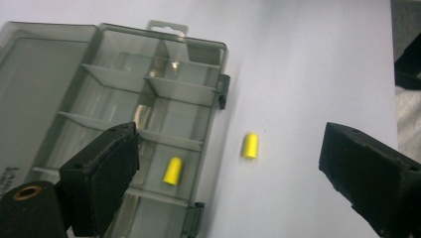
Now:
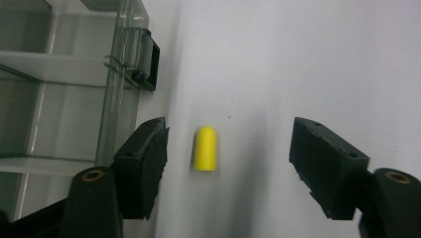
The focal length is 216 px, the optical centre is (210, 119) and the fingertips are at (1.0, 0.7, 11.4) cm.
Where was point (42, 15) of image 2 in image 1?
[162, 60]
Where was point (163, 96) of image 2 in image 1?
[226, 113]
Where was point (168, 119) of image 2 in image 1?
[228, 127]
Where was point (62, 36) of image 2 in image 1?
[171, 73]
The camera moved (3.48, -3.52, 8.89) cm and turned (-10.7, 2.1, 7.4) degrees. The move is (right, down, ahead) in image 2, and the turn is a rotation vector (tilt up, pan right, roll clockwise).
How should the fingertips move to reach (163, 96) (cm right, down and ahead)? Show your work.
In image 1: (226, 113)
Lens distortion: small
Corrected for the turn = (226, 113) rotated by (10.7, -2.1, -7.4) degrees = (215, 71)
Disparity in x = 215 - 163 = 52 px
Pixels from centre = 215 - 210 = 5 px
Depth = (focal length * move right - pixels from centre * move ahead) / disparity = (216 * 3.48 - 5 * 8.89) / 52 = (751.68 - 44.45) / 52 = 707.23 / 52 = 13.6 cm
Right of the camera = (x - centre x) * depth / focal length = (163 - 210) * 13.6 / 216 = -3.0 cm
Down from the camera = (y - centre y) * depth / focal length = (96 - 119) * 13.6 / 216 = -1.4 cm
Offset = (right, down, depth) - fingertips = (-3.0, -1.4, 13.6) - (1.0, 0.7, 11.4) = (-4.0, -2.1, 2.2) cm
Between the fingers? no
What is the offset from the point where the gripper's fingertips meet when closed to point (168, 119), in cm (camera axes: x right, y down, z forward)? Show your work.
In image 1: (228, 127)
Lens distortion: small
Corrected for the turn = (228, 127) rotated by (10.7, -2.1, -7.4) degrees = (218, 85)
Disparity in x = 218 - 168 = 50 px
Pixels from centre = 218 - 210 = 8 px
Depth = (focal length * move right - pixels from centre * move ahead) / disparity = (216 * 3.48 - 8 * 8.89) / 50 = (751.68 - 71.12) / 50 = 680.56 / 50 = 13.6 cm
Right of the camera = (x - centre x) * depth / focal length = (168 - 210) * 13.6 / 216 = -2.6 cm
Down from the camera = (y - centre y) * depth / focal length = (119 - 119) * 13.6 / 216 = 0.0 cm
Offset = (right, down, depth) - fingertips = (-2.6, 0.0, 13.6) - (1.0, 0.7, 11.4) = (-3.6, -0.7, 2.2) cm
Between the fingers? no
